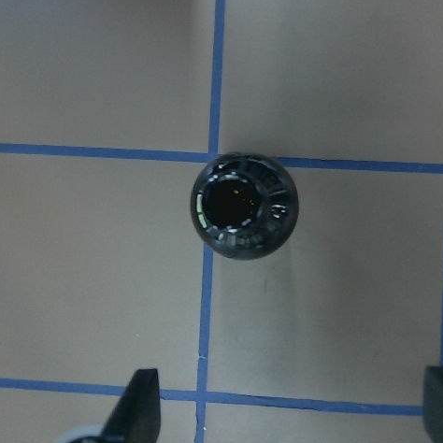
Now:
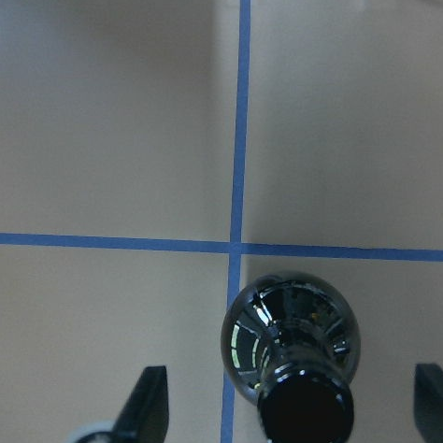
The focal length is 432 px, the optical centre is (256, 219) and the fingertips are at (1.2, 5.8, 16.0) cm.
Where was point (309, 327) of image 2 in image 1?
[254, 184]
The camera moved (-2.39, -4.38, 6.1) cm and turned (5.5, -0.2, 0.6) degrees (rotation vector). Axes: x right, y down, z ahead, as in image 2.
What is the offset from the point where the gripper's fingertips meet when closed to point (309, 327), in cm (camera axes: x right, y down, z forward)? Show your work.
In image 1: (254, 184)
Lens distortion: small
With the camera's turn undone = (254, 184) rotated by (-5.5, 0.2, -0.6) degrees = (255, 226)
Shift in y = 226 − 327 = -101 px
Pixels from centre = 226 − 219 = 7 px
Depth = (focal length × move down − pixels from centre × move ahead) ÷ shift = (432 × (-4.38) − 7 × 6.1) ÷ (-101) = (-1892.16 − 42.7) ÷ (-101) = -1934.86 ÷ (-101) = 19.2 cm
Right of the camera = (x − centre x) × depth ÷ focal length = (309 − 256) × 19.2 ÷ 432 = 2.4 cm
Down from the camera = (y − centre y) × depth ÷ focal length = (327 − 219) × 19.2 ÷ 432 = 4.8 cm
Offset = (right, down, depth) − fingertips = (2.4, 4.8, 19.2) − (1.2, 5.8, 16.0) = (1.2, -1.0, 3.2) cm
Between the fingers? no
